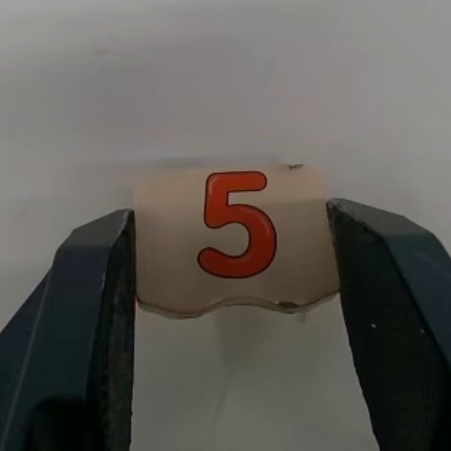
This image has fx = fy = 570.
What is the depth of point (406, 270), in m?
0.07
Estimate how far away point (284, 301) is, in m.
0.10
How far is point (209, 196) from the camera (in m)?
0.10
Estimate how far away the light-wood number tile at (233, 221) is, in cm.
10.6
